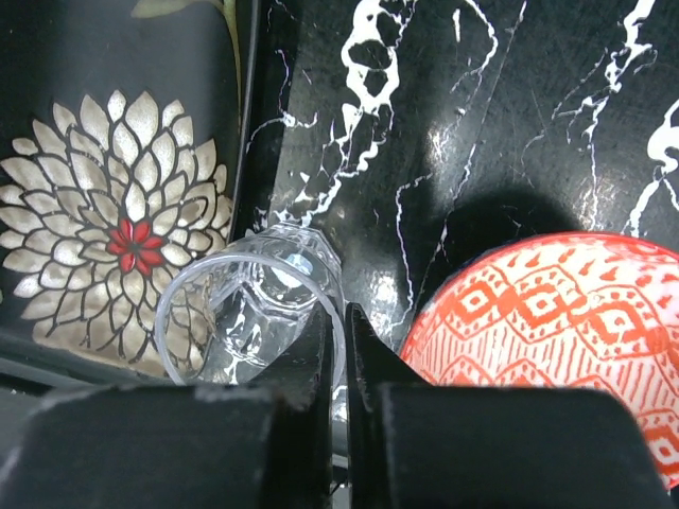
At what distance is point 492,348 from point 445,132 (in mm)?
101

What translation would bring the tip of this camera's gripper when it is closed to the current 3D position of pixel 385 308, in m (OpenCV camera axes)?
(0.022, 0.005, 0.055)

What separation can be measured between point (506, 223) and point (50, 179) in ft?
0.691

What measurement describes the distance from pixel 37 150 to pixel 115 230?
0.049m

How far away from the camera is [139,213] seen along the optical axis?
192mm

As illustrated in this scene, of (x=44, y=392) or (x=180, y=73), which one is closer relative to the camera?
(x=180, y=73)

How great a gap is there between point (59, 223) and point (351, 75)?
0.154 m

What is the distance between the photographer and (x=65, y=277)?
0.670ft

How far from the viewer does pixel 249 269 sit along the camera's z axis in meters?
0.182

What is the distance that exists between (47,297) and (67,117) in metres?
0.089

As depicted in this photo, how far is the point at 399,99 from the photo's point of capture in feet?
0.569

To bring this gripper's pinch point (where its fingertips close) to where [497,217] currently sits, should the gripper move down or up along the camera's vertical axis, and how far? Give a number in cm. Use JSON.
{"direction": "up", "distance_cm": 3.8}

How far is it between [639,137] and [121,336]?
24.8cm

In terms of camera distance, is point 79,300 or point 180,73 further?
point 79,300

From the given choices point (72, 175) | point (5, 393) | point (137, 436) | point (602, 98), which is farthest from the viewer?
point (5, 393)

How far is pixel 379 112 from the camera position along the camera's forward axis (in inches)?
6.93

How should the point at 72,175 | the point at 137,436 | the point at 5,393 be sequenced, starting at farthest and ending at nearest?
the point at 5,393, the point at 72,175, the point at 137,436

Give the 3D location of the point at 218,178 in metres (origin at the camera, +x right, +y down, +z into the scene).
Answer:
(-0.054, -0.035, 0.178)

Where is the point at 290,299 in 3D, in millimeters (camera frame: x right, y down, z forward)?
(-24, 18, 188)

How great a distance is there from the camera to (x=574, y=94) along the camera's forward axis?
6.53 inches

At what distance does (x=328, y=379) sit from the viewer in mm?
100

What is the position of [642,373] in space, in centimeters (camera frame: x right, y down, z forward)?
(12.4, 4.8, 17.1)

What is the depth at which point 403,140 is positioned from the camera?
17.9 centimetres

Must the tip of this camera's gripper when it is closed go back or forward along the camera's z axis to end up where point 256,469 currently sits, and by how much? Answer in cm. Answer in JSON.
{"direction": "back", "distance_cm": 11.4}

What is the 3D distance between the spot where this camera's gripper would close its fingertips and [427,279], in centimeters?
6.4

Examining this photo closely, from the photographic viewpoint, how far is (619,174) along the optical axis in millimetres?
173
